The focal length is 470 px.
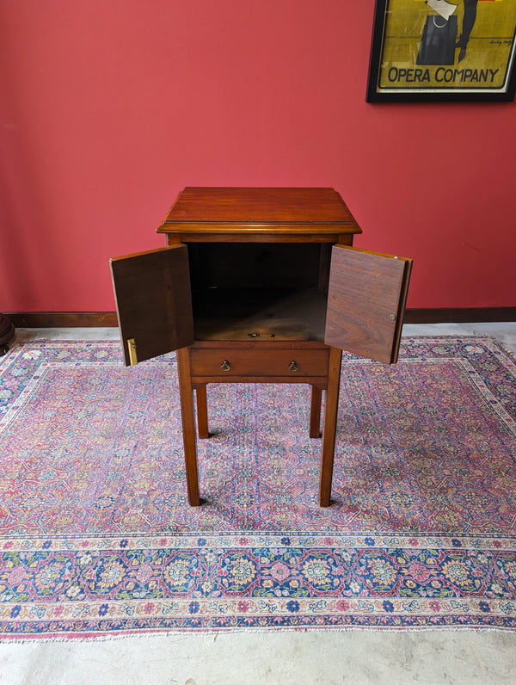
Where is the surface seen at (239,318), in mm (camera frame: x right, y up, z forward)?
(-68, 88, 1729)

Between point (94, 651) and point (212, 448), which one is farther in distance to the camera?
point (212, 448)

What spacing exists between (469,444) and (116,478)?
5.29 ft

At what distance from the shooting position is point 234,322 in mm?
1703

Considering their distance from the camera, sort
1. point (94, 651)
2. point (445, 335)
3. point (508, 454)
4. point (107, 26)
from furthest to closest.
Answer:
point (445, 335), point (107, 26), point (508, 454), point (94, 651)

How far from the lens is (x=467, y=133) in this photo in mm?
2812

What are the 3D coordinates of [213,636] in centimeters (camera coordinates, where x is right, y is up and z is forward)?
(-14, -90, 143)

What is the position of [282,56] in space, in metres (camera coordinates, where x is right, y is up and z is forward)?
(0.14, 1.59, 2.59)

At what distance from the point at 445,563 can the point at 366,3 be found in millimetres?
2715

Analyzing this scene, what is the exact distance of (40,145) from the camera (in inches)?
110

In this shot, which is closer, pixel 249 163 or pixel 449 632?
pixel 449 632

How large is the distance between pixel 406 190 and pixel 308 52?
0.98 m

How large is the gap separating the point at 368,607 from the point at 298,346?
87 centimetres

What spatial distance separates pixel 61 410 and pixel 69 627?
120 cm

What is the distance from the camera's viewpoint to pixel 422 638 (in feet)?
4.67

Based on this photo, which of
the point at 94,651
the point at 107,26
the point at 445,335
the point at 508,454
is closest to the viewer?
the point at 94,651

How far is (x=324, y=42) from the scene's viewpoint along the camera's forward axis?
257cm

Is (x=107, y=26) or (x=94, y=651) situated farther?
(x=107, y=26)

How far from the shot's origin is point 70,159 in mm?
2818

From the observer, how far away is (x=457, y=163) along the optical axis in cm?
288

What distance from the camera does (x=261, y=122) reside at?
2.74m

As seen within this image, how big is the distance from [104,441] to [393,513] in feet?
4.36

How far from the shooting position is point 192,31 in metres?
2.54
